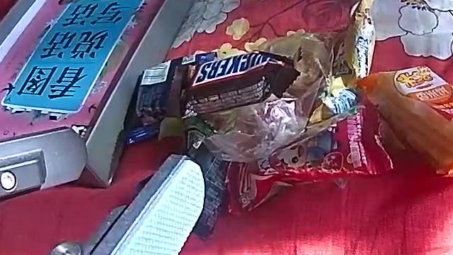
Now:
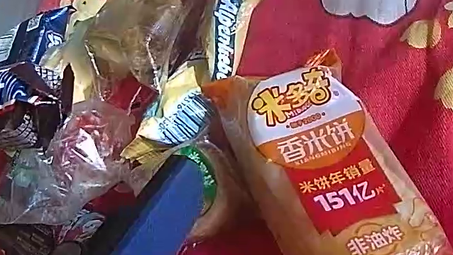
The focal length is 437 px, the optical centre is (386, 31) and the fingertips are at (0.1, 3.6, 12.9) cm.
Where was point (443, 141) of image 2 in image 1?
out of view
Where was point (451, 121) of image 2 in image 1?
out of view
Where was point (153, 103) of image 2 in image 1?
[325, 90]
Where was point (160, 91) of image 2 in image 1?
[328, 85]
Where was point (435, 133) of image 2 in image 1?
out of view
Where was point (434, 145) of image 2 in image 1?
out of view
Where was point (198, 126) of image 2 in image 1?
[351, 104]
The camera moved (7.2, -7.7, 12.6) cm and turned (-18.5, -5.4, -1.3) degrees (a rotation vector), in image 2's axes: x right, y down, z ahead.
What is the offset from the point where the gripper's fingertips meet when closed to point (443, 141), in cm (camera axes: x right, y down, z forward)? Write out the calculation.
Same point in image 1: out of view, so can't triangulate
Estimated depth ≈ 13.5 cm
Right of the camera = (x - centre x) × depth / focal length = (443 - 386) × 13.5 / 437 = 1.8 cm
Down from the camera = (y - centre y) × depth / focal length = (141 - 31) × 13.5 / 437 = 3.4 cm
Offset = (right, down, depth) - fingertips = (1.8, 3.4, 13.5) - (0.1, 3.6, 12.9) = (1.7, -0.2, 0.6) cm
Between the fingers? maybe
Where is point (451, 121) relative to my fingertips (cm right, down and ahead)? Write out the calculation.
Same point in image 1: out of view, so can't triangulate
Estimated depth ≈ 13.9 cm
Right of the camera = (x - centre x) × depth / focal length = (451 - 386) × 13.9 / 437 = 2.1 cm
Down from the camera = (y - centre y) × depth / focal length = (121 - 31) × 13.9 / 437 = 2.9 cm
Offset = (right, down, depth) - fingertips = (2.1, 2.9, 13.9) - (0.1, 3.6, 12.9) = (2.0, -0.7, 1.0) cm
Between the fingers? maybe
